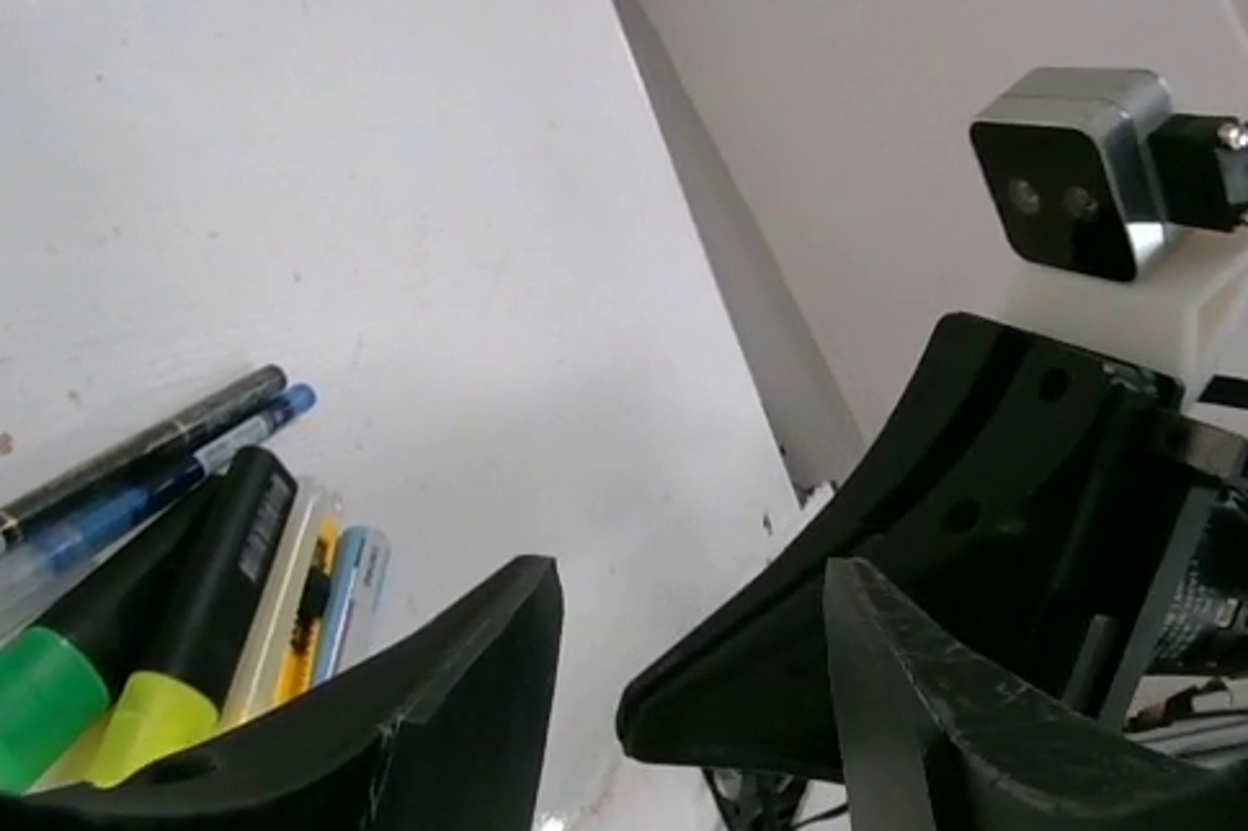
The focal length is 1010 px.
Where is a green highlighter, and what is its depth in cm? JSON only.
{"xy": [55, 680], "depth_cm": 22.5}
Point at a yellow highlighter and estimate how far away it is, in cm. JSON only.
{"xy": [300, 656], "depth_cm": 30.2}
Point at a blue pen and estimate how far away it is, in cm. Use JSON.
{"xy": [364, 550], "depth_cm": 33.7}
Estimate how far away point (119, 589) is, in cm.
24.7
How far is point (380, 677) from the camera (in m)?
0.095
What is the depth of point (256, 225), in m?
0.345
